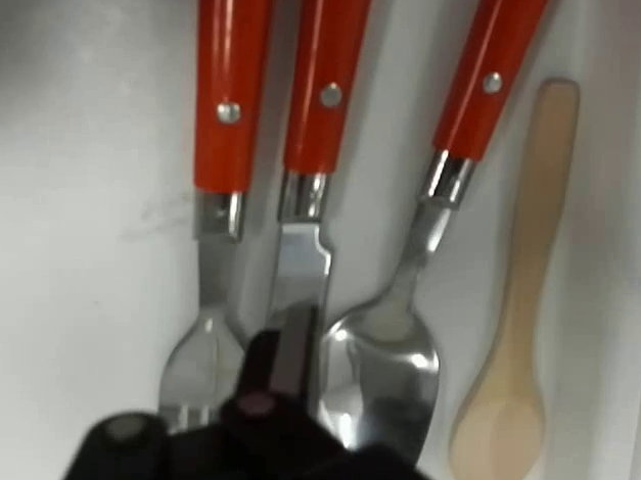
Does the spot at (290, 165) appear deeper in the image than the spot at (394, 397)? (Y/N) N.
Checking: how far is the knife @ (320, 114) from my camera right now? Roughly 18 cm.
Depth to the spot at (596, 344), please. Roughly 21 cm.
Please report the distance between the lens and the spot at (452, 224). Roughly 20 cm.
